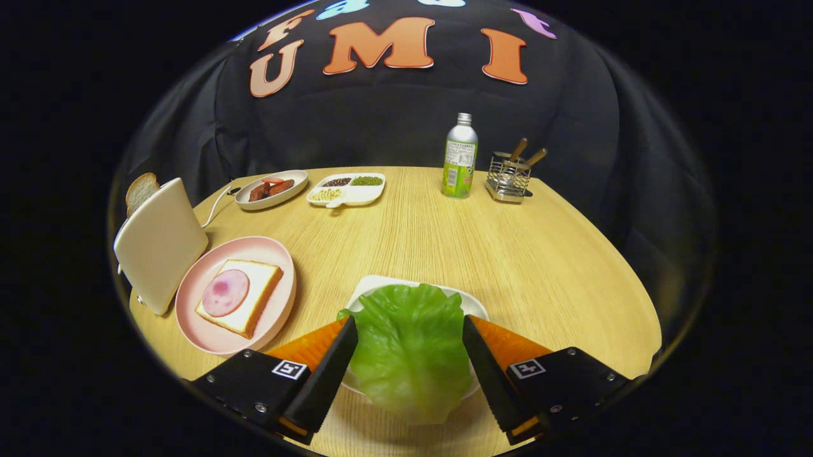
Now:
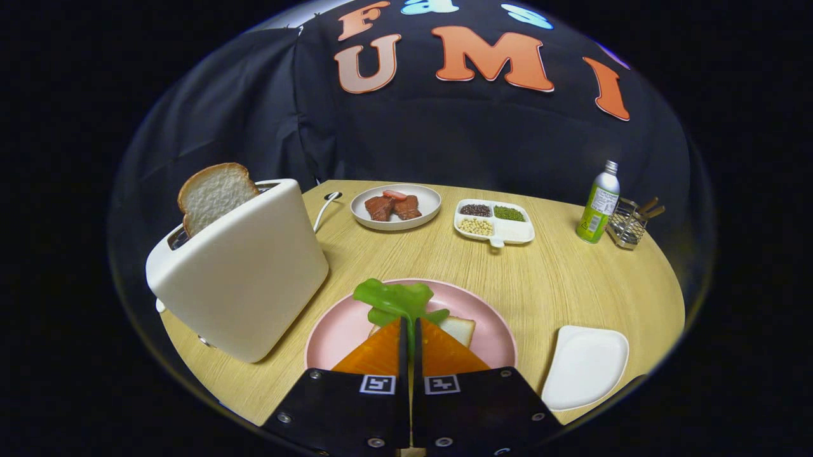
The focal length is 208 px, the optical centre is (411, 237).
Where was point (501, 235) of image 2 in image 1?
[344, 199]
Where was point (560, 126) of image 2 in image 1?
[439, 97]
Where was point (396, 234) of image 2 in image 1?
[264, 211]
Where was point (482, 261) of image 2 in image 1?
[320, 222]
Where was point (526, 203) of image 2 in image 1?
[398, 172]
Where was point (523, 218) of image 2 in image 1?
[379, 183]
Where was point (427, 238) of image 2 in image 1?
[285, 211]
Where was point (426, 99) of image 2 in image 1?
[313, 93]
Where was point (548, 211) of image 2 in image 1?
[419, 176]
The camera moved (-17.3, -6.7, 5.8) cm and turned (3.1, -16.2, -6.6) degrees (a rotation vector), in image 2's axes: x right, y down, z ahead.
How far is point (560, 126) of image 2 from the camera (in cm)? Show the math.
Same point in image 1: (439, 97)
Lens distortion: too large to triangulate
Depth by eye ≈ 42.3 cm
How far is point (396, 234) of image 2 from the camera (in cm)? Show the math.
Same point in image 1: (264, 211)
Lens distortion: too large to triangulate
Depth by eye ≈ 39.6 cm
